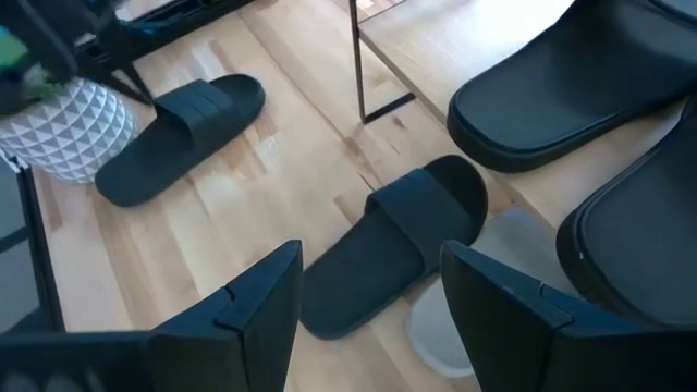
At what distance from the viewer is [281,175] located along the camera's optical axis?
439 millimetres

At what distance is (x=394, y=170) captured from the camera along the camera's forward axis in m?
0.426

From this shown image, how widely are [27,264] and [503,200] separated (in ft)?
1.856

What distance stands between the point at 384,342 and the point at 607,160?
0.242 m

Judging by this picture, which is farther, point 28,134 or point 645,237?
point 28,134

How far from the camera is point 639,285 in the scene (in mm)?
176

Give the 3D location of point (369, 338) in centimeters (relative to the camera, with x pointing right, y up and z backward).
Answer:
(2.1, -13.9, -34.7)

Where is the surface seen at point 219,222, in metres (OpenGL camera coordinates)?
(-0.153, -0.032, -0.419)

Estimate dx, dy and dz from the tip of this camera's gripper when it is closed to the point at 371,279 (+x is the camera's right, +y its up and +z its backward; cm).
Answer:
(1.2, -6.1, -22.9)

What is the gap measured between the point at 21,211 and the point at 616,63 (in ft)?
2.187

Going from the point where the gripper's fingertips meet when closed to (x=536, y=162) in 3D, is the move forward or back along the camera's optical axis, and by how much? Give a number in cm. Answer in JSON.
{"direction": "forward", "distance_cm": 11.8}

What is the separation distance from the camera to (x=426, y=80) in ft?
0.951

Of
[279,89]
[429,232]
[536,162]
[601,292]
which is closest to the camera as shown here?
[601,292]

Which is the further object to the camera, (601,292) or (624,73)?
(624,73)

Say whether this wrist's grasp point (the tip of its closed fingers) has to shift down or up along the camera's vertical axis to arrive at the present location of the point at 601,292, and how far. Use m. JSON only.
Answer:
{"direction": "down", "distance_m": 0.031}

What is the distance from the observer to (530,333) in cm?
6.3

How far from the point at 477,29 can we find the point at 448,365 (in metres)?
0.295

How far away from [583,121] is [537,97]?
0.033 meters

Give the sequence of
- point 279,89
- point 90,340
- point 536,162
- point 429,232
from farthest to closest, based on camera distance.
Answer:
point 279,89 > point 429,232 > point 536,162 > point 90,340

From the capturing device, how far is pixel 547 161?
0.232 meters

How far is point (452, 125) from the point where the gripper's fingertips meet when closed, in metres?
0.161

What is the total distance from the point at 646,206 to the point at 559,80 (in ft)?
0.339

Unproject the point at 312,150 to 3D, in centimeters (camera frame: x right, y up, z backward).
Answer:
(-4.6, 5.7, -45.0)

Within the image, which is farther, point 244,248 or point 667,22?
point 244,248

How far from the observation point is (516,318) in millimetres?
68

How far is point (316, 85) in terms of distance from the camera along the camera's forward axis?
0.502 m

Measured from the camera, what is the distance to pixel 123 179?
16.93 inches
